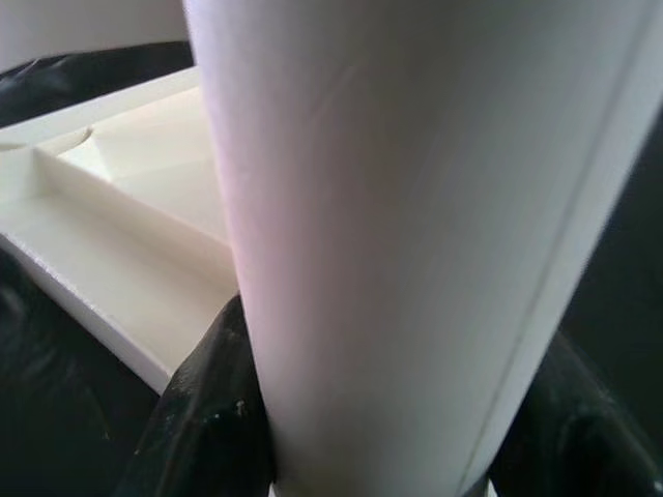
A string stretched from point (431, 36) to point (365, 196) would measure 0.018 metres.
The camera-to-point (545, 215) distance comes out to 0.050 metres.
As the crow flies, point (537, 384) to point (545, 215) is 0.025 metres.
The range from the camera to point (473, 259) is 0.051 metres.
